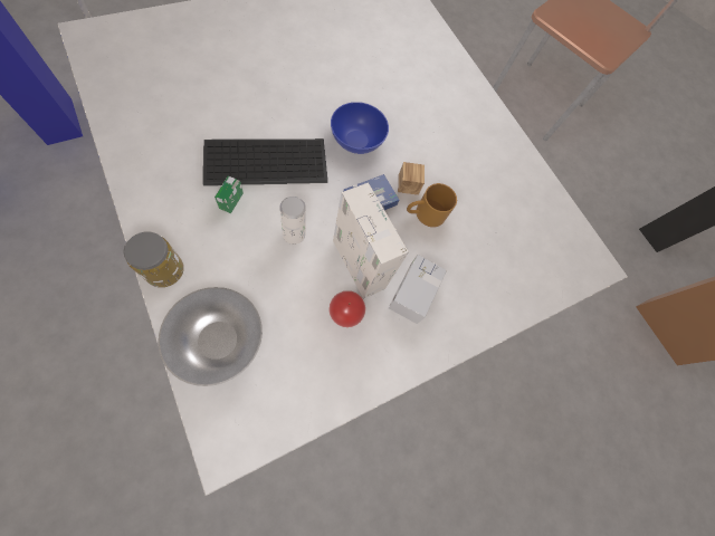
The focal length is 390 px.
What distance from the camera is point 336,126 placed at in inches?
40.09

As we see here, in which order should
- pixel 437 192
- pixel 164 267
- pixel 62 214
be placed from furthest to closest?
pixel 62 214 → pixel 437 192 → pixel 164 267

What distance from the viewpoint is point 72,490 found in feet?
4.064

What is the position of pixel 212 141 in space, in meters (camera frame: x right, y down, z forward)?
(-0.361, -0.317, 0.962)

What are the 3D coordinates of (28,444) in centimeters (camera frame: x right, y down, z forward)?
(-108.3, 58.3, 126.7)

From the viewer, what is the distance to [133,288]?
1.493m

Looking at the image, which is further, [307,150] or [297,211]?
[307,150]

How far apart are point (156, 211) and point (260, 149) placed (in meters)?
0.290

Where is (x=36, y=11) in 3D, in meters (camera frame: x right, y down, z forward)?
(-1.597, -1.275, 1.915)

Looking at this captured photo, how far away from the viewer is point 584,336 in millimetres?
1673

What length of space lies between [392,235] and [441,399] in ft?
3.315

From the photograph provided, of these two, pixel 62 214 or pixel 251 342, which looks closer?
pixel 251 342

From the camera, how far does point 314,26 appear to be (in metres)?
1.177

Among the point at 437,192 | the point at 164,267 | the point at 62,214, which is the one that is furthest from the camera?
the point at 62,214

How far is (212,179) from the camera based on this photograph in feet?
3.035

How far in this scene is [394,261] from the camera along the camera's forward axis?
713 mm

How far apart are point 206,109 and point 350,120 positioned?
1.247ft

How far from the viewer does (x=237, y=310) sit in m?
0.816

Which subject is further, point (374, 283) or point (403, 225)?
point (403, 225)

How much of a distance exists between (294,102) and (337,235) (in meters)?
0.451

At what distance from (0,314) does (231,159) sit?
1166mm

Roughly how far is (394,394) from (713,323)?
144.9 cm

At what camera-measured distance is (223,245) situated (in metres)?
0.885
